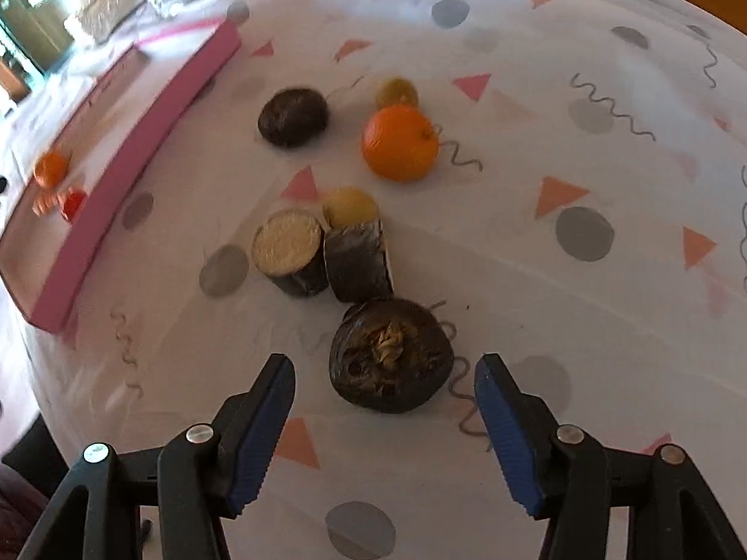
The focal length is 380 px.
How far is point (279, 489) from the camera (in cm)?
13.7
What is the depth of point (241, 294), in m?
0.182
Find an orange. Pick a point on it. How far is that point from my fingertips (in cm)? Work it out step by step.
Where the fingertips would meet: at (387, 363), depth: about 12.9 cm
Orange: at (399, 141), depth: about 17.1 cm
Ahead = object depth - fingertip depth = 17.1 - 12.9 = 4.2 cm
Right of the fingertips: about 0.6 cm
Down from the fingertips: about -9.2 cm
Straight-line distance = sqrt(ahead^2 + right^2 + down^2) = sqrt(4.2^2 + 0.6^2 + (-9.2)^2) = 10.1 cm
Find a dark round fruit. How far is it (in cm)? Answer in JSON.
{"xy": [295, 114], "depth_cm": 20.3}
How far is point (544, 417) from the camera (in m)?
0.080
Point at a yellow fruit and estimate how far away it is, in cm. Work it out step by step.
Location: (346, 207)
Edges: (323, 212), (373, 200)
Size in the image = sqrt((373 - 323)^2 + (212 - 200)^2) = 51 px
Actual size: about 2.4 cm
Depth = focal length * actual size / size in the image = 380 * 2.4 / 51 = 17.9 cm
